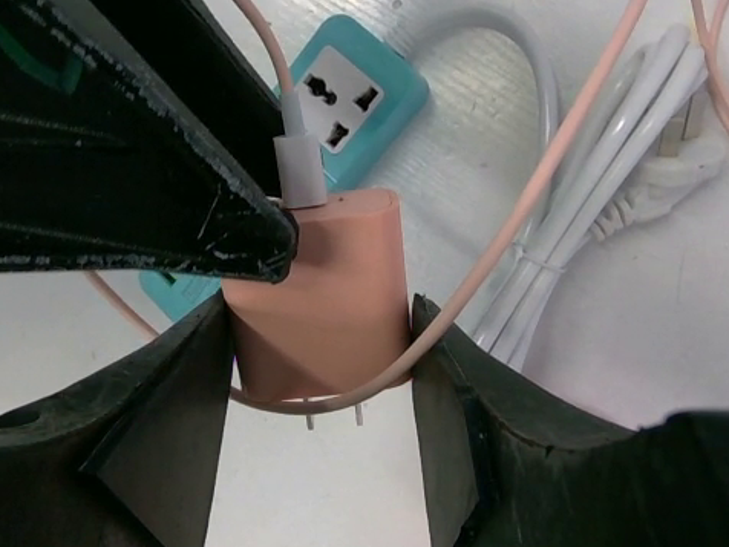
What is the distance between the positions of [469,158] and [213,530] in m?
0.236

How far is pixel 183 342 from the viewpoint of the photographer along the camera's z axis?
0.356 ft

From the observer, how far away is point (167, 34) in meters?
0.124

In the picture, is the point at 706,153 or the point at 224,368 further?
the point at 706,153

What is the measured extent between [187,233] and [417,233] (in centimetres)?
17.8

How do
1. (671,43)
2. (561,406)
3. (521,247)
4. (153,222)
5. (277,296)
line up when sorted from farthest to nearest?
(521,247), (671,43), (277,296), (153,222), (561,406)

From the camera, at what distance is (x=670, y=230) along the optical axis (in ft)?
0.805

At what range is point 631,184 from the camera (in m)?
0.227

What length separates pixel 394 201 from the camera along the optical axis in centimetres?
13.1

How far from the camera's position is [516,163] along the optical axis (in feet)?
0.847

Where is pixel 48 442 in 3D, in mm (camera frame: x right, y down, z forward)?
(-32, 17, 60)

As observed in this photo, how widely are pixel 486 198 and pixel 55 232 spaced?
195 millimetres

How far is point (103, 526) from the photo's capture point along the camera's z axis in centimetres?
6.9

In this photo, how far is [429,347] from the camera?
0.377 ft

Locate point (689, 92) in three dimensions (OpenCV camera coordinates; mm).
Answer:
(113, -63, 208)

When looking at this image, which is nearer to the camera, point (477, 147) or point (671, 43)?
point (671, 43)

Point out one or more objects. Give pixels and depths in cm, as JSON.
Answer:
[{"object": "pink plug", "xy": [314, 293], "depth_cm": 12.9}]

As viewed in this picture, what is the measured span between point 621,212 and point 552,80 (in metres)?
0.062
